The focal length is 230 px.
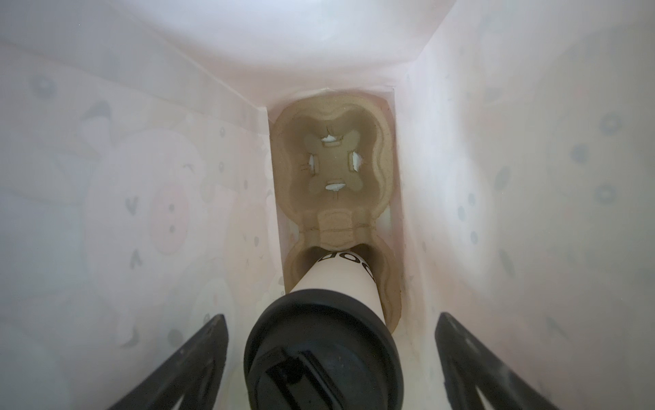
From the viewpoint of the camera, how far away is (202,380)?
8.0 centimetres

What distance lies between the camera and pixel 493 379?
2.48 inches

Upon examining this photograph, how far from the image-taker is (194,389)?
0.078 metres

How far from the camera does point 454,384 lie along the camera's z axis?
0.269ft

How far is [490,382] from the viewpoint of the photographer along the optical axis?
64 mm

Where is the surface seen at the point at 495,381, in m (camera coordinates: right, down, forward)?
(0.045, 0.048, 0.062)

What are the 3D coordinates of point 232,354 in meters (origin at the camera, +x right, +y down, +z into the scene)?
(-0.057, 0.086, 0.132)

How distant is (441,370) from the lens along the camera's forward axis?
143 mm

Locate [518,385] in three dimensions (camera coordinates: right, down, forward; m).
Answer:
(0.049, 0.047, 0.060)

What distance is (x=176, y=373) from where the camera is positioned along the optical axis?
0.213 ft

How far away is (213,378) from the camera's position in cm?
8.5

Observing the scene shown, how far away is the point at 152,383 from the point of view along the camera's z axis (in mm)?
61
